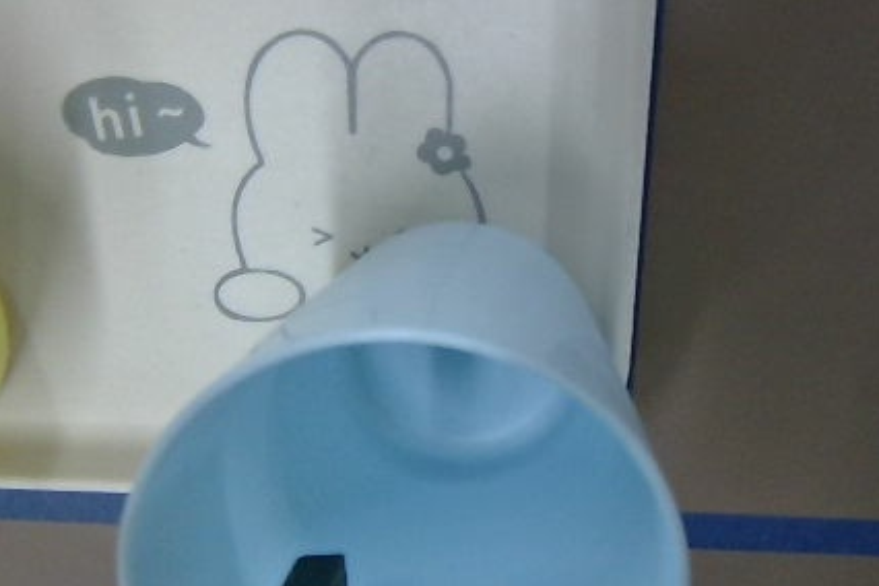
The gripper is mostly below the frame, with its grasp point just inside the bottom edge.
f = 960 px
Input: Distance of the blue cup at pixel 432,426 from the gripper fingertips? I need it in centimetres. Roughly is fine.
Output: 7 centimetres
